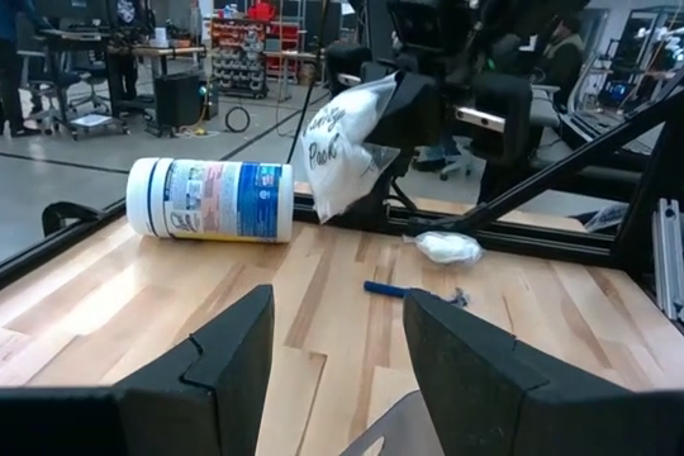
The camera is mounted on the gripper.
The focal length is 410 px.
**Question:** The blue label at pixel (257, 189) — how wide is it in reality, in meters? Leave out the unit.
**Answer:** 0.051

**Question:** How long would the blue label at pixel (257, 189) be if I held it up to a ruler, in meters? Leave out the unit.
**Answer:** 0.093

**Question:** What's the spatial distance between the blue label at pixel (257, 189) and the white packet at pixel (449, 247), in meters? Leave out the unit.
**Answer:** 0.254

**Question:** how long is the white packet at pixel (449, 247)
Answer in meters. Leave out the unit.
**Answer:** 0.080

